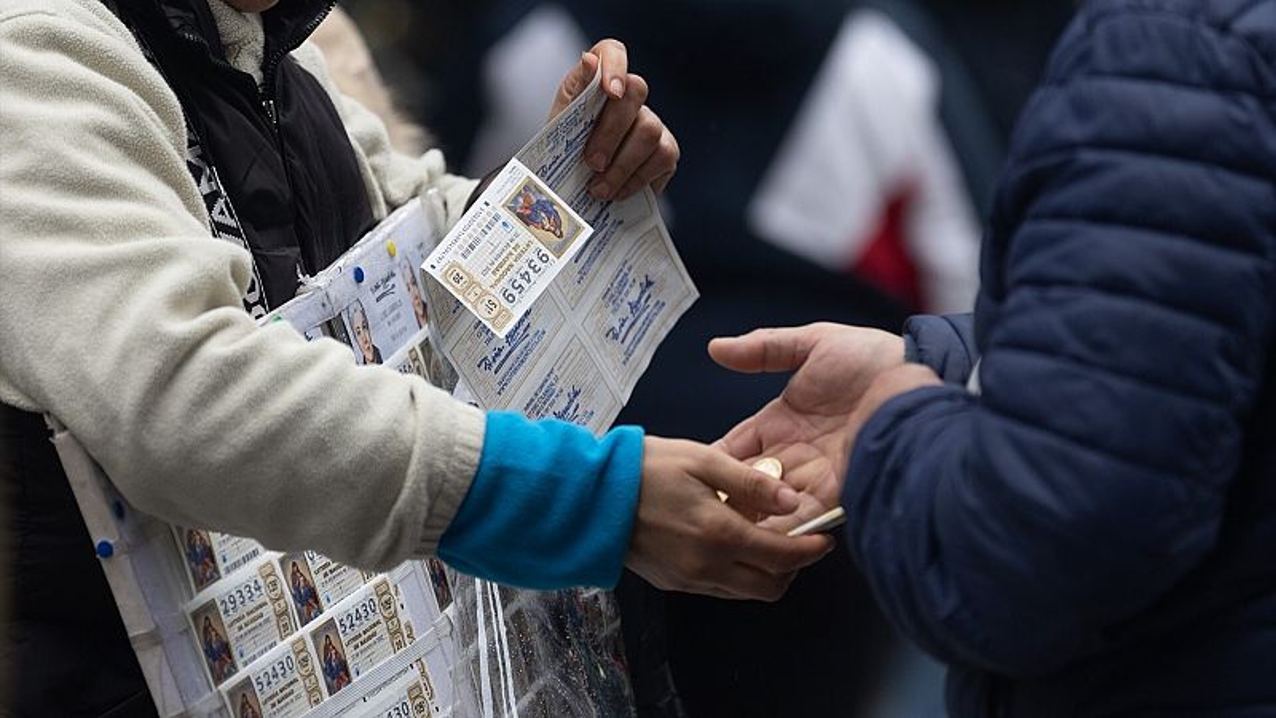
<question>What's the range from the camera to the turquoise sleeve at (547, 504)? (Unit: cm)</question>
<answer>The turquoise sleeve at (547, 504) appears at a camera distance of 177.8 cm.</answer>
